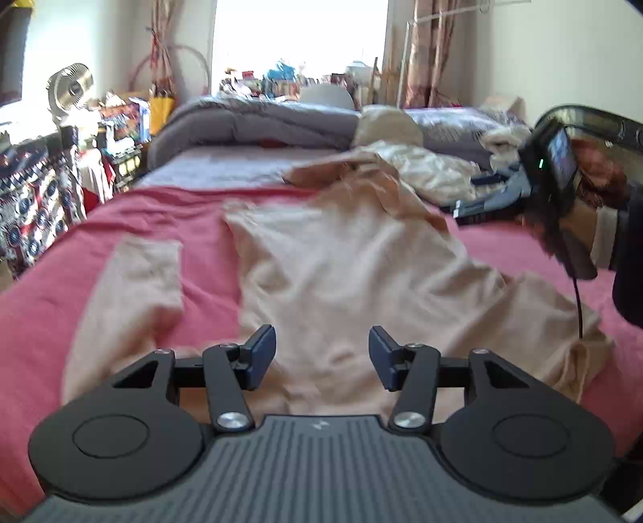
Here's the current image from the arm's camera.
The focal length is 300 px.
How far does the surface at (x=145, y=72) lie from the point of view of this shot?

181.5 cm

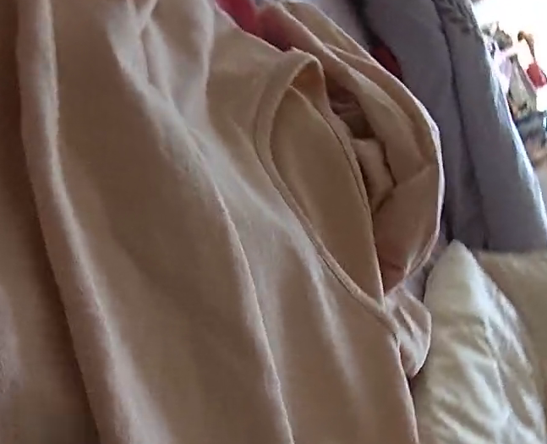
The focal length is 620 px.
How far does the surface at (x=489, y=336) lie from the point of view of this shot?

58.4 cm

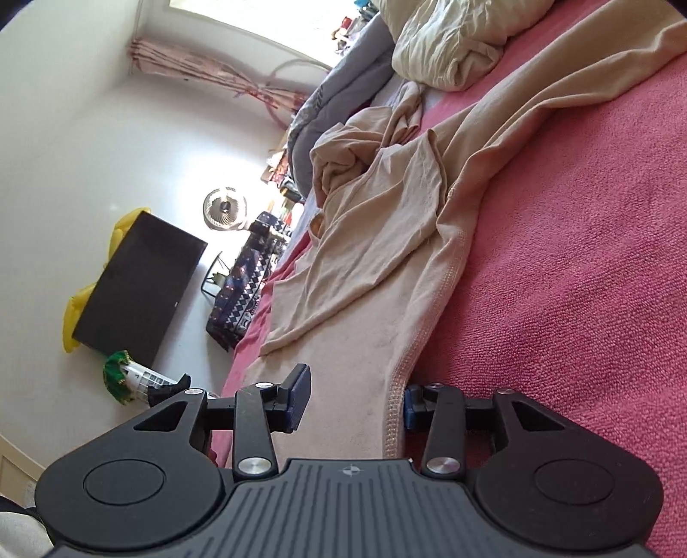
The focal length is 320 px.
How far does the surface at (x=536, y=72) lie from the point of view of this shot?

13.2 cm

